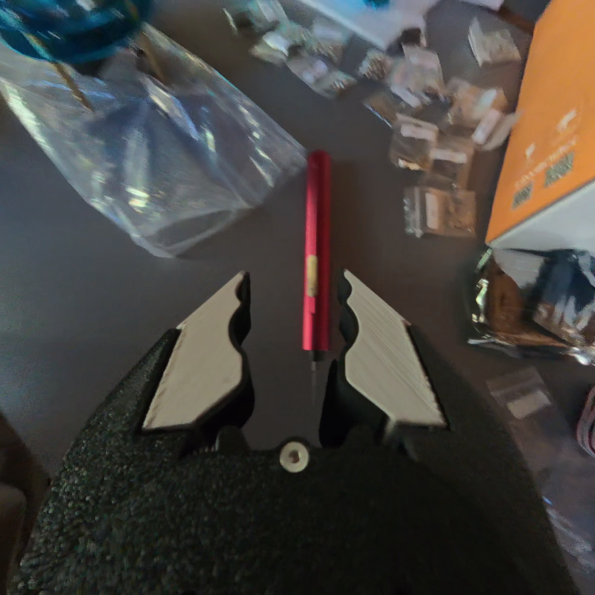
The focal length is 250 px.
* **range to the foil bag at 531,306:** 172 mm
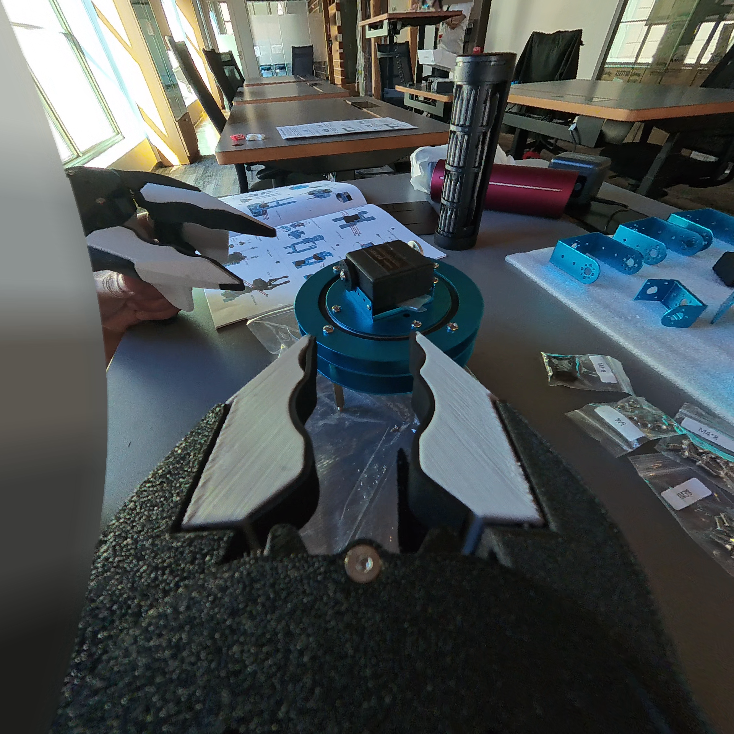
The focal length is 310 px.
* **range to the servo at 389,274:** 168 mm
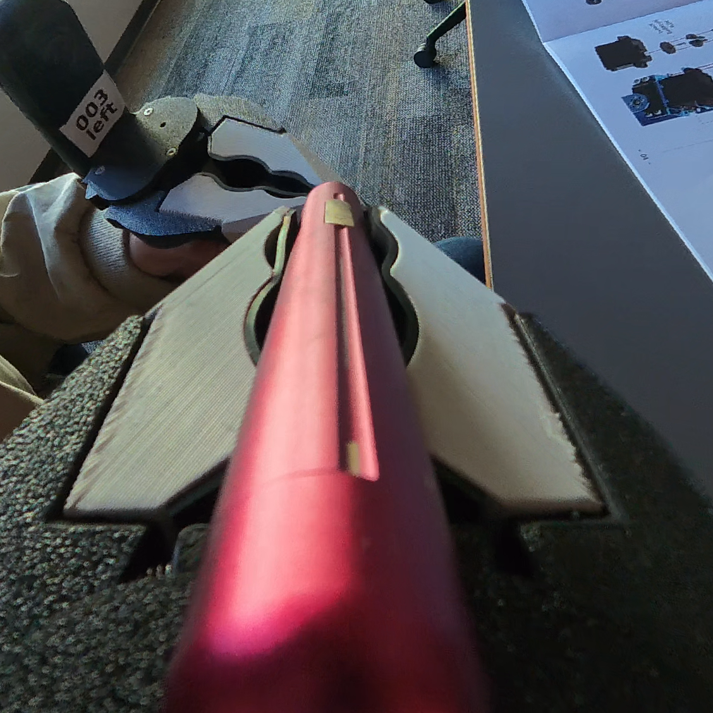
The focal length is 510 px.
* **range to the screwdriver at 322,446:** 53 mm
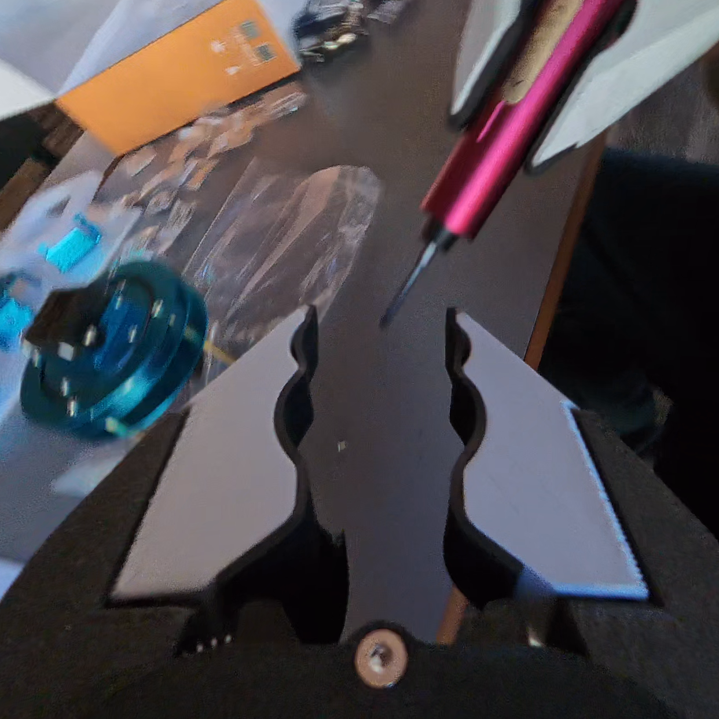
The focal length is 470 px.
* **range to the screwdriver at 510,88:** 121 mm
